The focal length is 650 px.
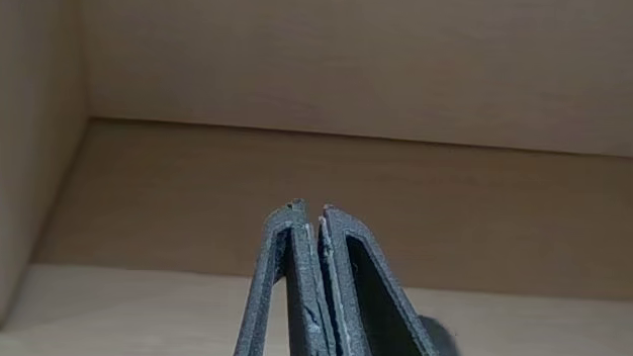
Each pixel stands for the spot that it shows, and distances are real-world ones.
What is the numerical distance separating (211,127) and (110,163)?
21.2 cm

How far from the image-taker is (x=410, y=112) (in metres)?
1.26

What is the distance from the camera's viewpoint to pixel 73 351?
838mm

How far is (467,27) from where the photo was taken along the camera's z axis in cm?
116.9

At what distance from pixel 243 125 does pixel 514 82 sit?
1.653 ft

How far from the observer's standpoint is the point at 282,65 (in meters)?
1.20

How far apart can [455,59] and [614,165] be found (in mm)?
390

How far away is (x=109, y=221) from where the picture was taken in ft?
3.40

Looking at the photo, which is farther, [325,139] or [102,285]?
[325,139]

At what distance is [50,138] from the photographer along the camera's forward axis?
100.5cm

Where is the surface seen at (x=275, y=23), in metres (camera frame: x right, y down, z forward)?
(-0.074, -0.263, 1.155)

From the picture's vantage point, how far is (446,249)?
1073 mm

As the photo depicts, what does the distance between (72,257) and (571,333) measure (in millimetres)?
757

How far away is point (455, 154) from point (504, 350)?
45.7 centimetres

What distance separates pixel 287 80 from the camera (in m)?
1.22

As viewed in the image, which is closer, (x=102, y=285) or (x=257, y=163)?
(x=102, y=285)

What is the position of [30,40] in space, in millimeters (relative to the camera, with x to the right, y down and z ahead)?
(-402, -192, 906)

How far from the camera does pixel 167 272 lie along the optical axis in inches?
38.12

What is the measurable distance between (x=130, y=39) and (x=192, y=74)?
0.12 m

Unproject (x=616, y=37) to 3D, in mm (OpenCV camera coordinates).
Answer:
(509, -235, 1185)
